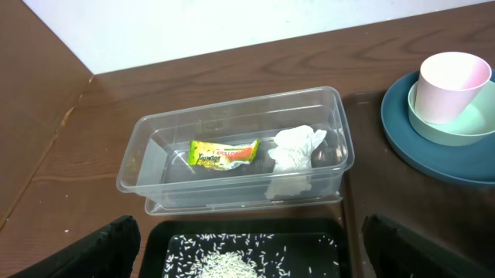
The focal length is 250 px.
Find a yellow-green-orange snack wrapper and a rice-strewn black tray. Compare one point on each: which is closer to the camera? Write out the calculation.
Yellow-green-orange snack wrapper: at (219, 157), depth ~ 42.6 cm
Rice-strewn black tray: at (310, 252), depth ~ 33.1 cm
Comparison: 33.1 < 42.6
Closer to the camera: rice-strewn black tray
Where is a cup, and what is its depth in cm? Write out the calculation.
Pixel: (456, 72)
Edges: (422, 63), (469, 103)
Size in the image = sqrt((469 - 422)**2 + (103 - 63)**2) = 62 px
True size ~ 7.6 cm
Depth = focal length * true size / size in the image = 250 * 7.6 / 62 = 30.6 cm
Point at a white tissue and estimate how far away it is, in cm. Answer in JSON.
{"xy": [298, 141], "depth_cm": 39.4}
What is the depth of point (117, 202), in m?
0.458
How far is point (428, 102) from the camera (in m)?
0.345
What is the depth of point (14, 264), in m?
0.438
